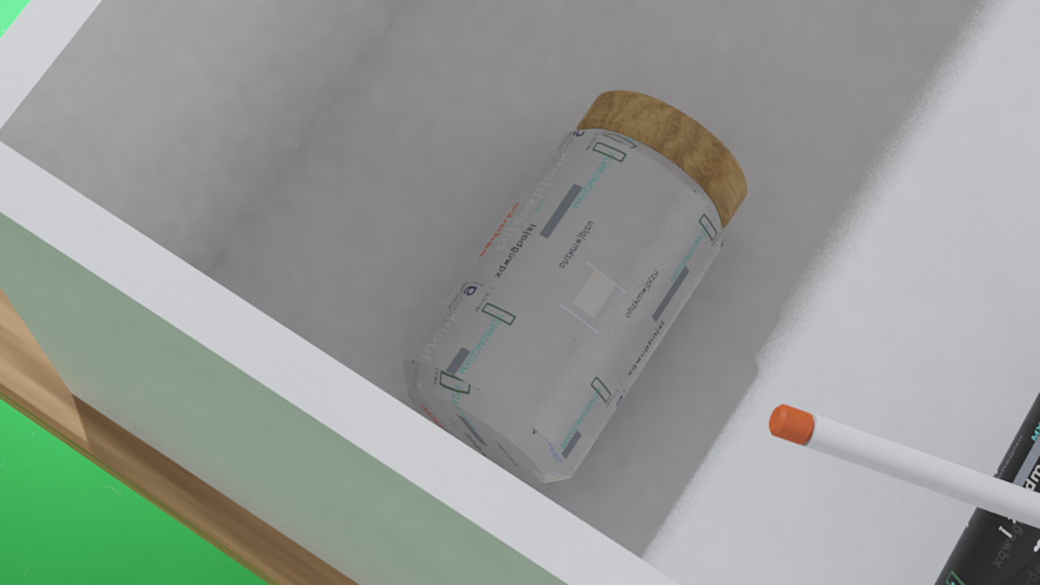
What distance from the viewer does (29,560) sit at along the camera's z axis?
51.75 inches

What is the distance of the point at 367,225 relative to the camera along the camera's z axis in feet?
2.167

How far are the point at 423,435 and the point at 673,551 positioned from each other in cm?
23.2

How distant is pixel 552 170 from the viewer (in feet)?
2.025

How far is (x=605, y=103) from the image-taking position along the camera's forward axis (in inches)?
24.66

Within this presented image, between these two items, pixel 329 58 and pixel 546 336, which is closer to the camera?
pixel 546 336

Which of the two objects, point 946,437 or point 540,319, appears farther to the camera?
point 946,437

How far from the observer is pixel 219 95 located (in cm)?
55.9

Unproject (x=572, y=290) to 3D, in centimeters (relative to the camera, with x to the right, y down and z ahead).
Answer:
(1.5, -0.1, 59.4)

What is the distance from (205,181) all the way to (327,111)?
0.283ft

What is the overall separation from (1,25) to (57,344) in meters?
0.909

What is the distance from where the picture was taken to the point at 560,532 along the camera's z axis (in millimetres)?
417

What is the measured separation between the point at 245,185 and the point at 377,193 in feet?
0.157

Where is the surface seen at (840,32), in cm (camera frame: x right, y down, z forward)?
(10.9, -8.8, 68.9)

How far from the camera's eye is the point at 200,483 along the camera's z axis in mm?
637

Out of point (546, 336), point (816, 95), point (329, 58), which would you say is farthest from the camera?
point (816, 95)

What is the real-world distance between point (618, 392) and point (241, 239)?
13.8 centimetres

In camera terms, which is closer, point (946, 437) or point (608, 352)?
point (608, 352)

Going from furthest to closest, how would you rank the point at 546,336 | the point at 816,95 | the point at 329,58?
the point at 816,95
the point at 329,58
the point at 546,336

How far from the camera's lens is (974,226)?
67.2 cm

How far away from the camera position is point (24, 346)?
64.6cm

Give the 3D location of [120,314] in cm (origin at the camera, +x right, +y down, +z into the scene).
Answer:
(-8.9, 0.5, 45.2)

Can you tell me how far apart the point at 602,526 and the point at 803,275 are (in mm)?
107
